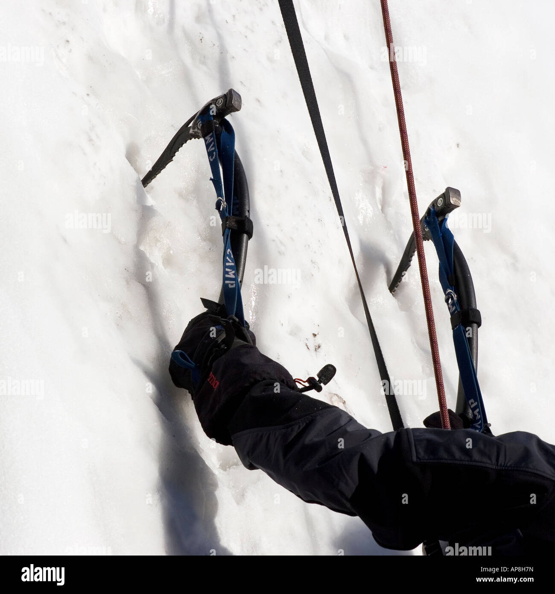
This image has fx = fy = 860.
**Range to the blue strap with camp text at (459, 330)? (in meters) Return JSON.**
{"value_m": 1.52}

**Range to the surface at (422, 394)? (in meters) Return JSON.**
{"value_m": 1.71}

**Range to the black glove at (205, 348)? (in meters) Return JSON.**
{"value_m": 1.23}

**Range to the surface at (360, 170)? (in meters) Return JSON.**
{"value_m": 1.92}

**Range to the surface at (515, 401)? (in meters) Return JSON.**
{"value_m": 1.78}

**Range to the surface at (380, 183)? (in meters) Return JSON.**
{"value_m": 1.93}

